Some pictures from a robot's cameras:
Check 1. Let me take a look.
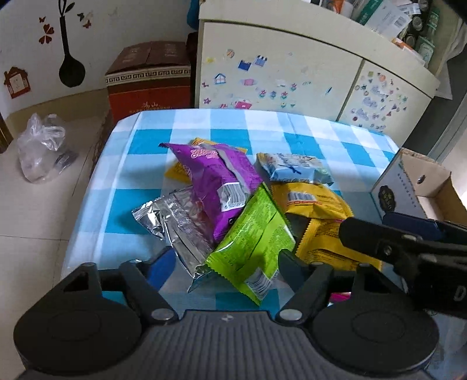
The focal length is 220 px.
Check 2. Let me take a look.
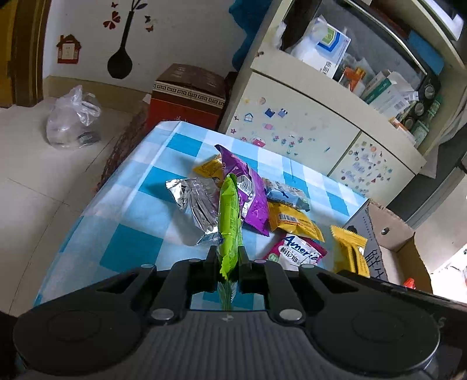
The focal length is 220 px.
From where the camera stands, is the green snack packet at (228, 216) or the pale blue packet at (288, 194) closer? green snack packet
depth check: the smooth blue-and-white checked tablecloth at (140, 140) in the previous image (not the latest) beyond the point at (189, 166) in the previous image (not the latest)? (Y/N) Y
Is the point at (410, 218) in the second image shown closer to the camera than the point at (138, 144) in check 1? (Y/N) N
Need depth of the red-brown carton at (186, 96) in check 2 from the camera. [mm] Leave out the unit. 544
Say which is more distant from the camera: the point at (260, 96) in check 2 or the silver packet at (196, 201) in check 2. point at (260, 96) in check 2
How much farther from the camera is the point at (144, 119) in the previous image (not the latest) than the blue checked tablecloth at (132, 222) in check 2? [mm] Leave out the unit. 73
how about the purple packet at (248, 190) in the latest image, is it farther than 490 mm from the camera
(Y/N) N
